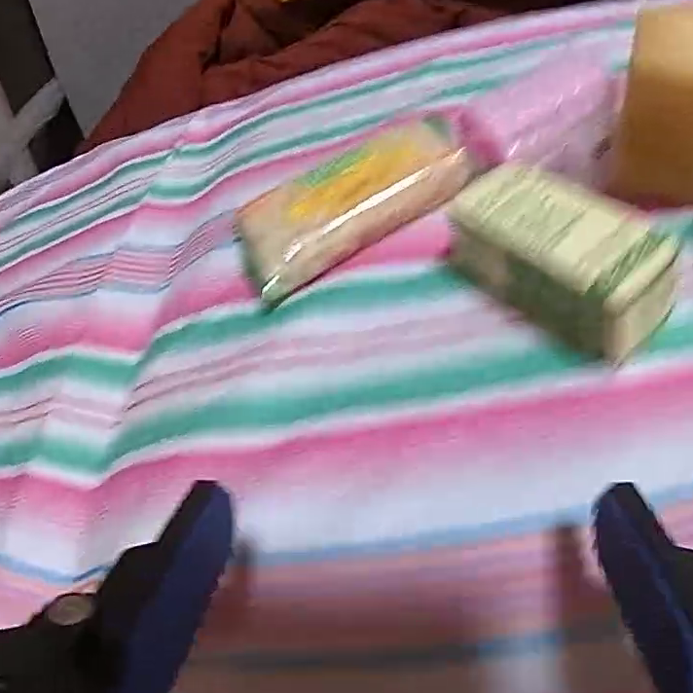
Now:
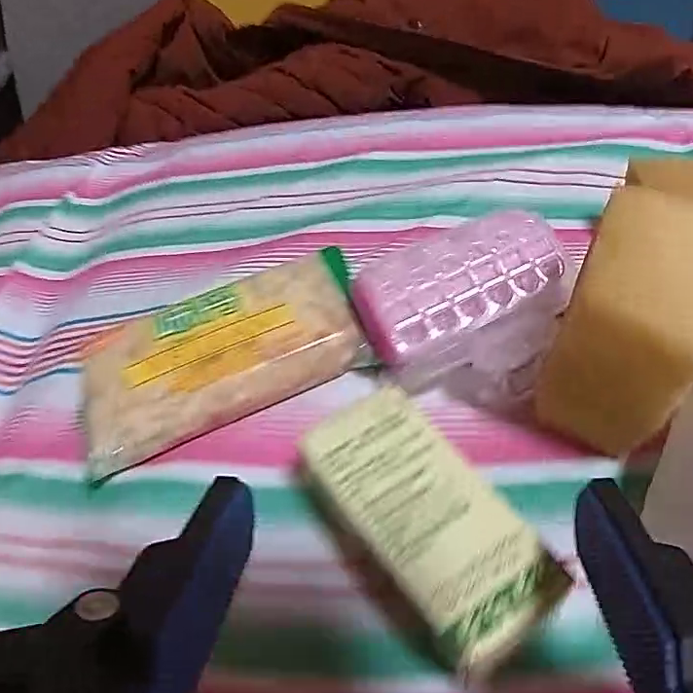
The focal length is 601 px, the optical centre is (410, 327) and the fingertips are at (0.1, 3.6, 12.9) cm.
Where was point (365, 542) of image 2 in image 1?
[516, 251]
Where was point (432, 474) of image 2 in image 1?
[556, 197]
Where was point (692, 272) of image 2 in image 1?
out of view
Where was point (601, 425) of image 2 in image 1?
[671, 173]
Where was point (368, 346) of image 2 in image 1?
[481, 158]
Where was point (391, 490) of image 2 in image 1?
[530, 210]
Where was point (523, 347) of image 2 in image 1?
[600, 133]
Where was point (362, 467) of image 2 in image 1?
[504, 203]
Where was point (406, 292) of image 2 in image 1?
[503, 112]
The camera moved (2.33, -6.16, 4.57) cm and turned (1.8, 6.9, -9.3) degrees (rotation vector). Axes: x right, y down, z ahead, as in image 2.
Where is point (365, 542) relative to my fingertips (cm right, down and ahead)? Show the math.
In image 1: (516, 251)
Lens distortion: small
Without the rotation = (516, 251) rotated by (-1.8, -6.9, 9.3) degrees = (452, 283)
Shift in y = 283 - 542 = -259 px
Pixels from centre = 283 - 327 = -44 px
Depth = (focal length * move down - pixels from centre * move ahead) / shift = (601 * (-6.16) - (-44) * 4.57) / (-259) = (-3702.16 - (-201.08)) / (-259) = -3501.08 / (-259) = 13.5 cm
Right of the camera ~ -1.1 cm
Down from the camera ~ 5.1 cm
From the fingertips = (right, down, depth) - fingertips = (-1.1, 5.1, 13.5) - (0.1, 3.6, 12.9) = (-1.2, 1.5, 0.6) cm
Between the fingers? maybe
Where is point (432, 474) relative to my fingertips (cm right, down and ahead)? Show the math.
In image 1: (556, 197)
Lens distortion: small
Without the rotation = (556, 197) rotated by (-1.8, -6.9, 9.3) degrees = (498, 238)
Shift in y = 238 - 474 = -236 px
Pixels from centre = 238 - 327 = -89 px
Depth = (focal length * move down - pixels from centre * move ahead) / shift = (601 * (-6.16) - (-89) * 4.57) / (-236) = (-3702.16 - (-406.73)) / (-236) = -3295.43 / (-236) = 14.0 cm
Right of the camera = (x - centre x) * depth / focal length = (432 - 410) * 14.0 / 601 = 0.5 cm
Down from the camera = (y - centre y) * depth / focal length = (474 - 327) * 14.0 / 601 = 3.4 cm
From the fingertips = (right, down, depth) - fingertips = (0.5, 3.4, 14.0) - (0.1, 3.6, 12.9) = (0.4, -0.2, 1.1) cm
Between the fingers? maybe
